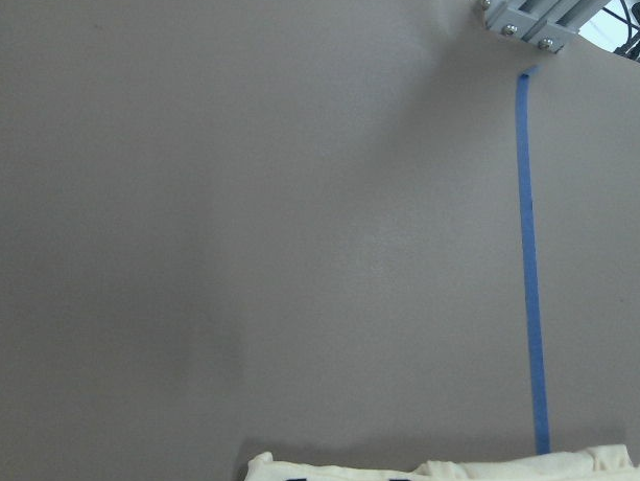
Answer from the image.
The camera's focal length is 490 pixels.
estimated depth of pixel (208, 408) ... 0.223 m.
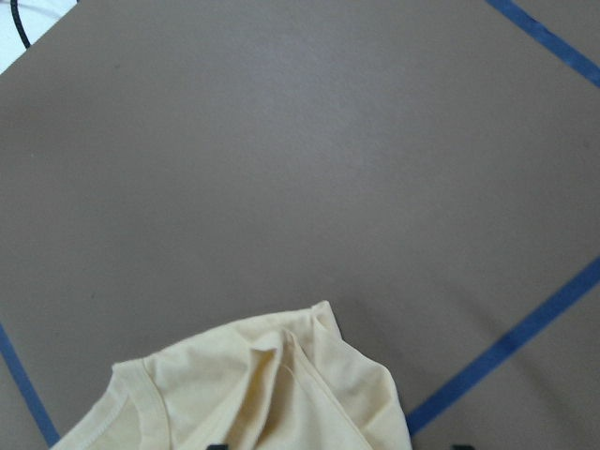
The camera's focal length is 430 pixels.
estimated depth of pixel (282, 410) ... 0.231 m.
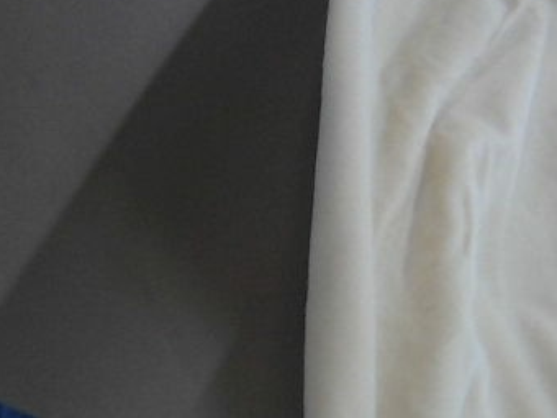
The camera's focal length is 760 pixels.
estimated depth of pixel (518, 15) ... 0.272 m.
